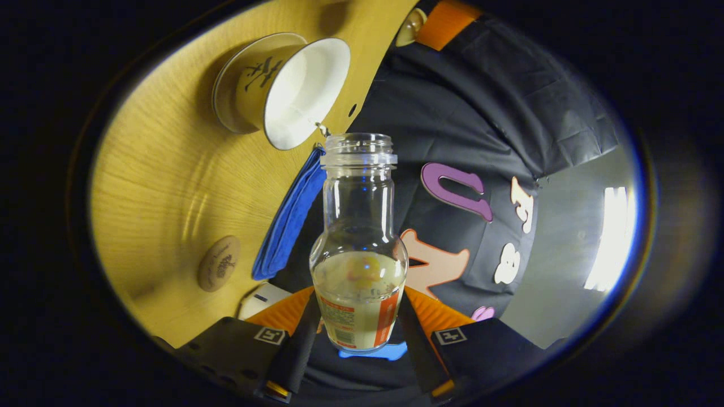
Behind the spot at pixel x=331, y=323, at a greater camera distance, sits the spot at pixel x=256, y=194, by 4.7 in.
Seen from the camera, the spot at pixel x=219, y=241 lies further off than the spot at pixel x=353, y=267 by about 3.0 in.
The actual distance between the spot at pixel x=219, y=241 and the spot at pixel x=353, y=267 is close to 6.9 in.
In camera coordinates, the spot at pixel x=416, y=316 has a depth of 3.4 in.
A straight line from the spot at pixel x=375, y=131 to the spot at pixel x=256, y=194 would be 20.5 in long.
